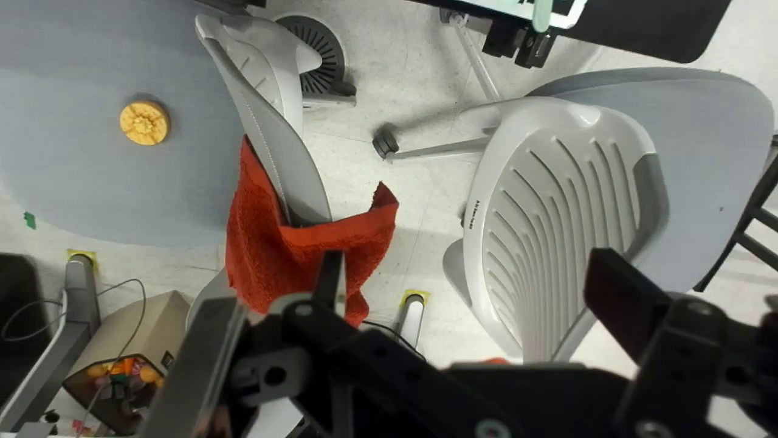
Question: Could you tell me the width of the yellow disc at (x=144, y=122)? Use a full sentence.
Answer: The span of the yellow disc at (x=144, y=122) from edge to edge is 7.8 centimeters.

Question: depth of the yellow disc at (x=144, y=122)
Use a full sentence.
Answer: From the lens, the yellow disc at (x=144, y=122) is about 72.9 centimeters away.

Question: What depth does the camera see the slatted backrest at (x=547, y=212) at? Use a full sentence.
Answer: The depth of the slatted backrest at (x=547, y=212) is 57.8 centimeters.

